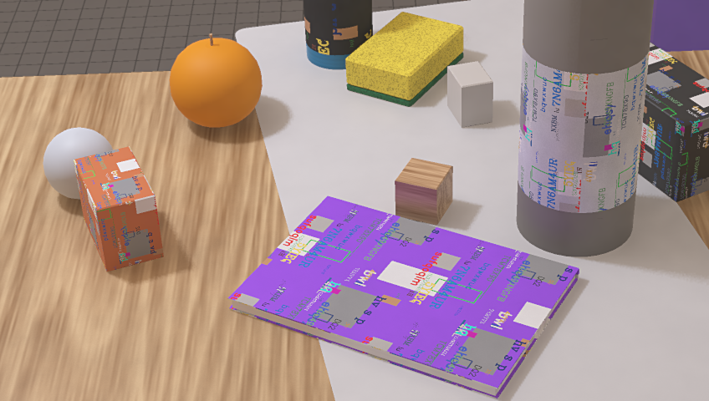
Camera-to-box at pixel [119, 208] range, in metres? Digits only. 1.027
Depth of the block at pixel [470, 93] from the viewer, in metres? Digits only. 1.182
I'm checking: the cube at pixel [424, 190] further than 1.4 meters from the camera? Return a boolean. false
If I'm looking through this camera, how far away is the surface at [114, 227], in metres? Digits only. 1.034
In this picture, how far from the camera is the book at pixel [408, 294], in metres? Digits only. 1.001
